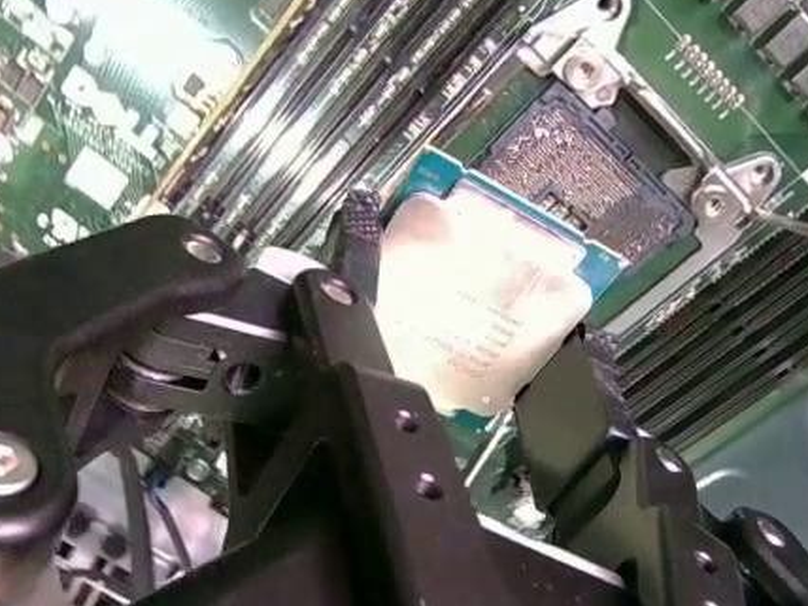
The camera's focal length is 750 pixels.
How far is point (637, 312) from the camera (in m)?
0.204
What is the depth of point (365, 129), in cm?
18.1
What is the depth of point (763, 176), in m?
0.183
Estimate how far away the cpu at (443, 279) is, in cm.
15.3
